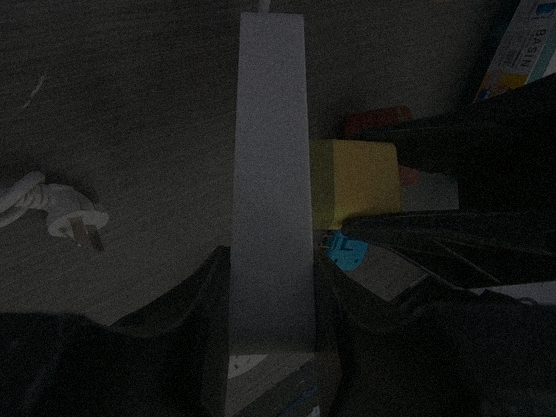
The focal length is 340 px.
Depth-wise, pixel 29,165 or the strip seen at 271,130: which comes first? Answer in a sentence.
The strip seen at 271,130 is closer to the camera.
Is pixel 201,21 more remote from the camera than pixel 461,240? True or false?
True
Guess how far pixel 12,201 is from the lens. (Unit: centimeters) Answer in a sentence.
The depth is 17.5 centimeters.
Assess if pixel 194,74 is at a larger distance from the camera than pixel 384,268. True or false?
False
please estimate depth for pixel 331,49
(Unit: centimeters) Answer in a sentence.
That's 28.6 centimeters.
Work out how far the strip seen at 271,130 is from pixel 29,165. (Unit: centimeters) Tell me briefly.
About 15.2 centimeters, straight-line.
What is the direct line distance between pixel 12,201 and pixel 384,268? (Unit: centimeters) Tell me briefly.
Close to 41.5 centimeters.
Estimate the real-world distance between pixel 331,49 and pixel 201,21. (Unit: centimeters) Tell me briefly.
Looks like 11.6 centimeters.
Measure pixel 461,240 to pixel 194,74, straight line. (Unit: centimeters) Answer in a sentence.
The distance is about 19.1 centimeters.
